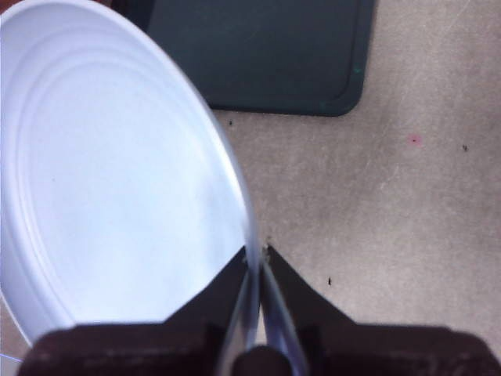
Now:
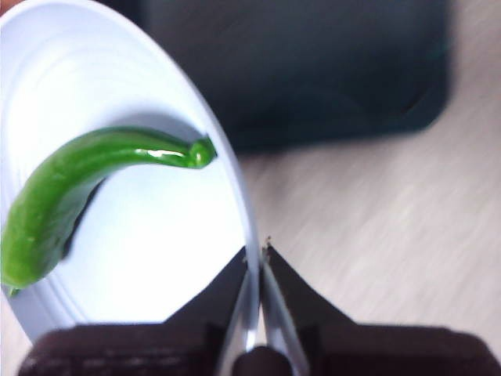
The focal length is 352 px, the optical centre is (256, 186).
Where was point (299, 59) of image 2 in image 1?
[277, 55]
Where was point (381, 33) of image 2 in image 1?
[330, 54]
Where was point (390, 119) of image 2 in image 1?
[325, 103]
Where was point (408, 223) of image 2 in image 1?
[322, 168]
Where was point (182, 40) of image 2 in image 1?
[195, 22]
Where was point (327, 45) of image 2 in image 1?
[297, 52]
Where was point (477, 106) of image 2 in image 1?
[372, 107]
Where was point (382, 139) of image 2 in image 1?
[317, 115]
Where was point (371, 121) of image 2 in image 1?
[314, 102]
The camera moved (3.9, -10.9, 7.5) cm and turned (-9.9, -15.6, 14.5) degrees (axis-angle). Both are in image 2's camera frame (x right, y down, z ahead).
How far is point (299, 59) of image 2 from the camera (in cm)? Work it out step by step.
In image 1: (277, 55)
Lens distortion: small
Corrected for the turn = (277, 55) rotated by (9.9, 15.6, -14.5) degrees = (335, -42)
Shift in y = -42 - 59 = -101 px
Pixels from centre = -42 - 186 = -228 px
Depth = (focal length * move down - pixels from centre * move ahead) / shift = (352 * (-10.9) - (-228) * 7.5) / (-101) = (-3836.8 - (-1710)) / (-101) = -2126.8 / (-101) = 21.1 cm
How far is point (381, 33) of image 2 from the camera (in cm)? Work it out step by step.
In image 1: (330, 54)
Lens distortion: small
Corrected for the turn = (330, 54) rotated by (9.9, 15.6, -14.5) degrees = (398, -69)
Shift in y = -69 - 33 = -102 px
Pixels from centre = -69 - 186 = -255 px
Depth = (focal length * move down - pixels from centre * move ahead) / shift = (352 * (-10.9) - (-255) * 7.5) / (-102) = (-3836.8 - (-1912.5)) / (-102) = -1924.3 / (-102) = 18.9 cm
